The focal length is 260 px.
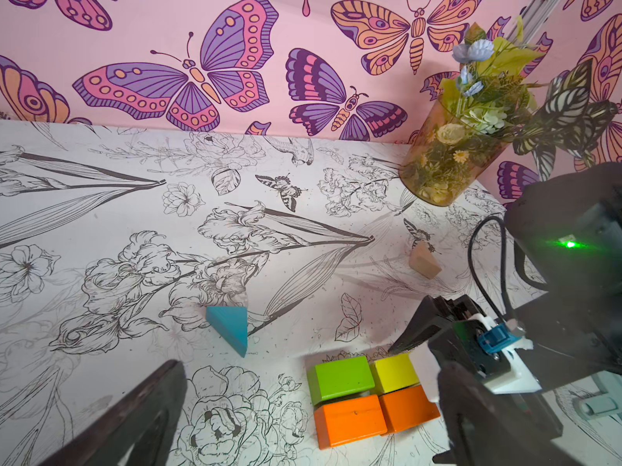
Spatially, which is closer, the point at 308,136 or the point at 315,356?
the point at 315,356

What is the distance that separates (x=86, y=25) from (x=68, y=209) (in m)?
0.25

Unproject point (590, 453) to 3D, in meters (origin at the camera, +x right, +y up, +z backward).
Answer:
(0.350, -0.258, -0.328)

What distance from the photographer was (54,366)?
229 millimetres

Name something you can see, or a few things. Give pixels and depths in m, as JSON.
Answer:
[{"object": "tan wedge", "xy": [423, 261], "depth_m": 0.421}, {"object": "teal wedge", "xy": [231, 326], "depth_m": 0.264}]

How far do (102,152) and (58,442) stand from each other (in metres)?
0.34

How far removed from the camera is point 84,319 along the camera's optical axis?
0.26m

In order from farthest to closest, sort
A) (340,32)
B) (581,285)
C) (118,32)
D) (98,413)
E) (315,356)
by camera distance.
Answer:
1. (340,32)
2. (118,32)
3. (315,356)
4. (98,413)
5. (581,285)

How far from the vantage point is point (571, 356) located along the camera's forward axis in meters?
0.19

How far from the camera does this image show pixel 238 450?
232mm

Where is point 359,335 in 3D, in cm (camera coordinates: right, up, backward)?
(6.2, -12.2, -33.4)

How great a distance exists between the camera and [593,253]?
0.16 m

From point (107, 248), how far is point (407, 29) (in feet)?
2.13

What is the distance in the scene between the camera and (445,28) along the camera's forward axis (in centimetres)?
56.9

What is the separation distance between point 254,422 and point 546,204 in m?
0.29

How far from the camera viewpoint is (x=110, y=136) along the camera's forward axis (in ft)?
1.36

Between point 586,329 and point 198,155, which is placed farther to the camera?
point 198,155

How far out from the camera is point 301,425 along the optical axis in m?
0.26
